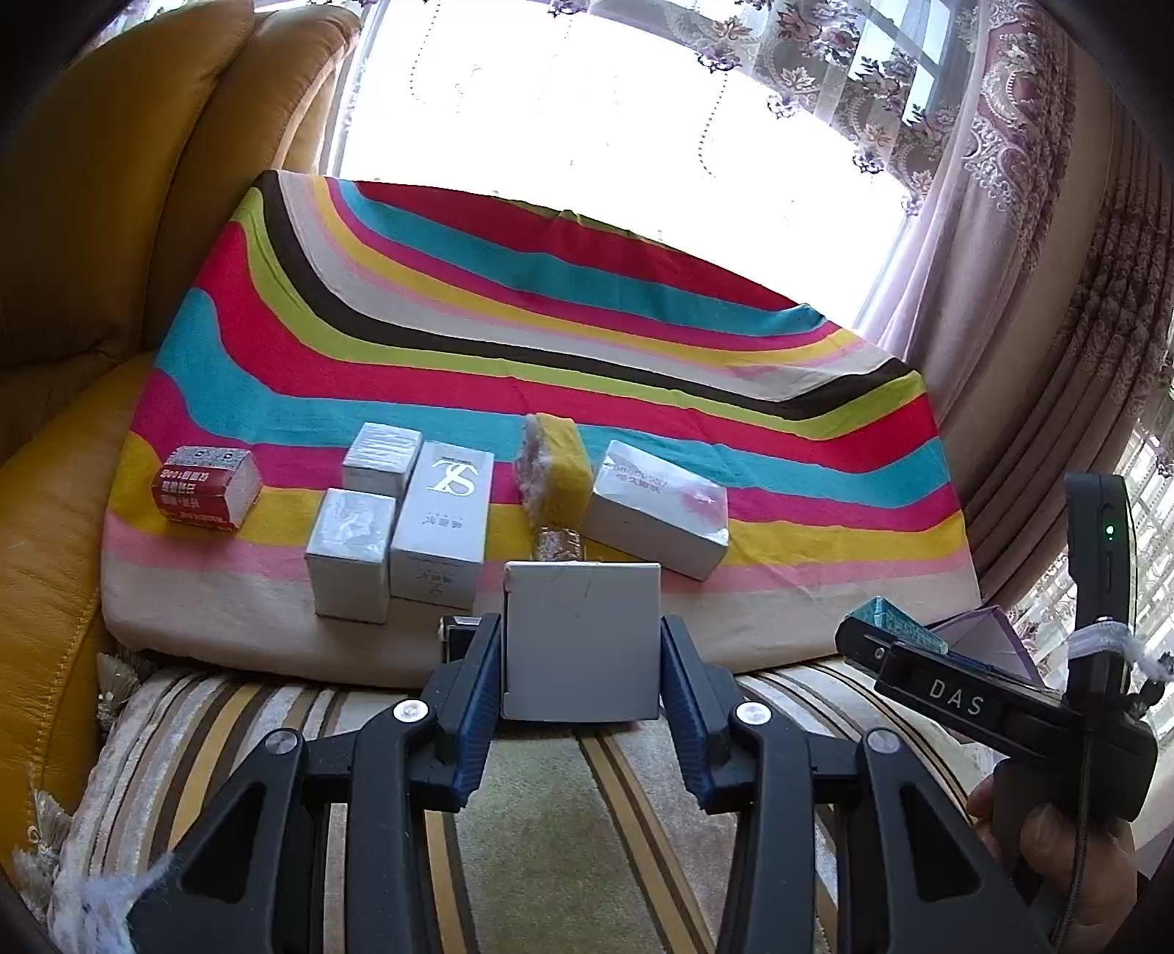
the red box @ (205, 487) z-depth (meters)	0.17
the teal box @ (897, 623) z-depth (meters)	0.17
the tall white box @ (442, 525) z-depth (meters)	0.20
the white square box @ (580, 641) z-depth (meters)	0.11
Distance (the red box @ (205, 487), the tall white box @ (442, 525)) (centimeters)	13
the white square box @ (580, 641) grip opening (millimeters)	39
